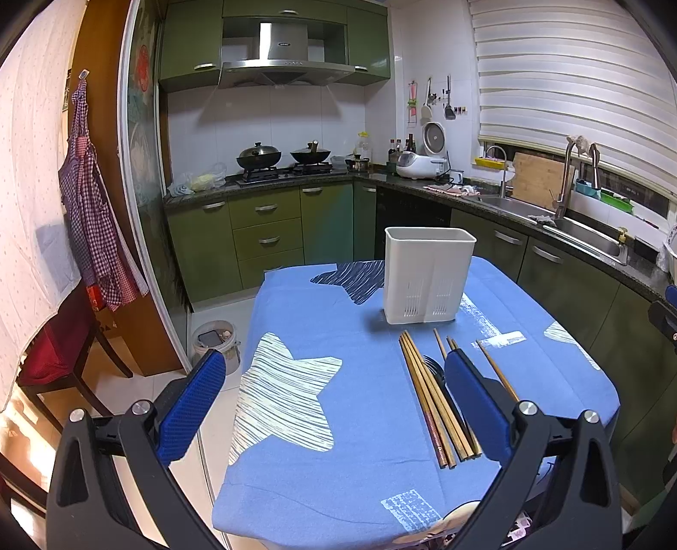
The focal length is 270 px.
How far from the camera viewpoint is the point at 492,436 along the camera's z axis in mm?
62

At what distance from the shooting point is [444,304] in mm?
427

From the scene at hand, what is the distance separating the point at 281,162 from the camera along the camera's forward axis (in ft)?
6.583

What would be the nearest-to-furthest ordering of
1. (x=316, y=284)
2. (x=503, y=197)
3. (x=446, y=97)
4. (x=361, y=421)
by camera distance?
(x=361, y=421)
(x=316, y=284)
(x=503, y=197)
(x=446, y=97)

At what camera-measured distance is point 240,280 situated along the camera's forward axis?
5.664 feet

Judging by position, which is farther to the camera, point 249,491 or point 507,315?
point 507,315

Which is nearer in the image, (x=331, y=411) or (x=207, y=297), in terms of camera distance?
(x=331, y=411)

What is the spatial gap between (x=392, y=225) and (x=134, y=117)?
1.513m

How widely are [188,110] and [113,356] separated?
1.747m

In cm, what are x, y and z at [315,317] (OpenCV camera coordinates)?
(-4.1, 7.6, 47.2)

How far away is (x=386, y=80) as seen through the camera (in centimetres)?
174.2

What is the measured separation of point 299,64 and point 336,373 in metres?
1.835

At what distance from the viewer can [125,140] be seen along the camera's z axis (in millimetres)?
645

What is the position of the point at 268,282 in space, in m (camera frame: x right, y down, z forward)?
(-0.160, 0.017, 0.594)

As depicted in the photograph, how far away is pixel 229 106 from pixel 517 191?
2.038 m

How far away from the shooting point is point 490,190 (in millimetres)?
1306

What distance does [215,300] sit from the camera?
1.710 meters

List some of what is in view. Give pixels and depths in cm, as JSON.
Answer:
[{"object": "table", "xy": [357, 483], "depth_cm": 20.8}]
